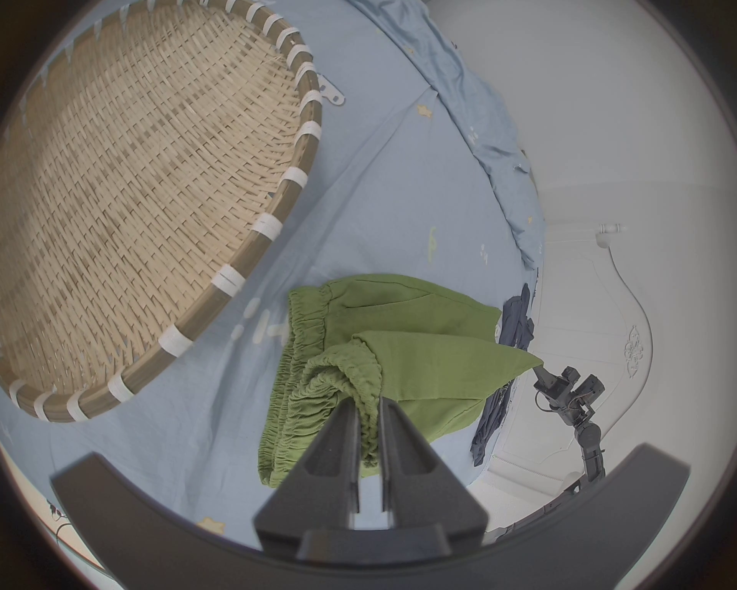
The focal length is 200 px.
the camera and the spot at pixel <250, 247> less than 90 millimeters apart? yep
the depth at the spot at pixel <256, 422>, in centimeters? 13.5 centimeters
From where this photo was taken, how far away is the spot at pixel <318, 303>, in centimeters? 15.7 centimeters
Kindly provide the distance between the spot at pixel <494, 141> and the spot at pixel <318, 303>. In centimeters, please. 56.9 centimeters
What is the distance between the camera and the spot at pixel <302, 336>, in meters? 0.148 meters
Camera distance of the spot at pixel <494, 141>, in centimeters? 36.6 centimeters
